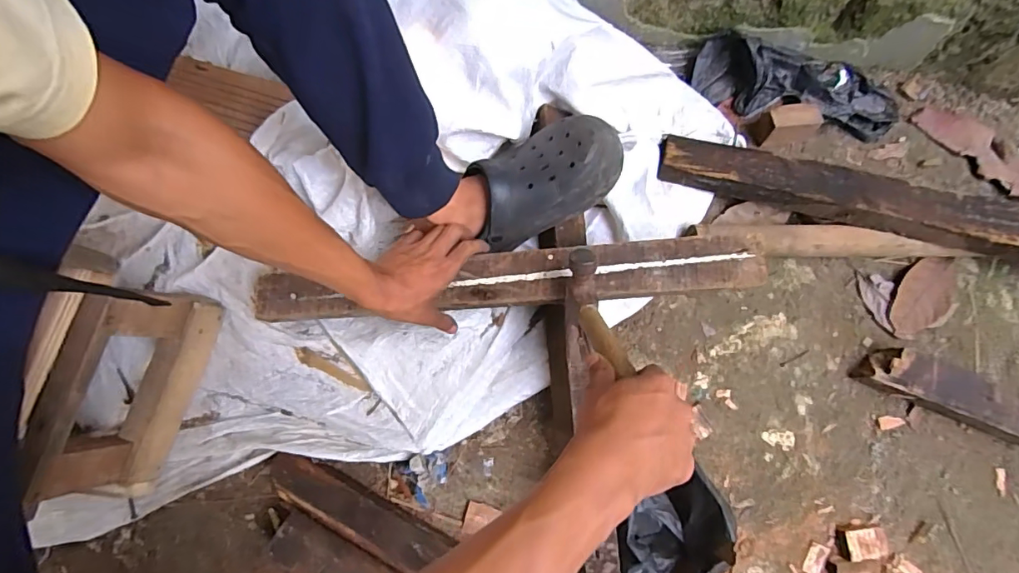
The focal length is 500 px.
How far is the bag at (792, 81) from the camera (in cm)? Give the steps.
Edges: (692, 61), (898, 121)
Actual span ≈ 32.1 cm
Span in the image = √((898 − 692)² + (121 − 61)²) = 215 px
Distance = focal length × actual span / span in the image = 500 × 32.1 / 215 = 74.7 cm
